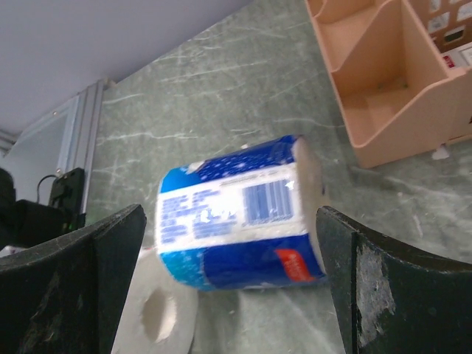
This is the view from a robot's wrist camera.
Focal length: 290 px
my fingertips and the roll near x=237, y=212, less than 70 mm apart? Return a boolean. True
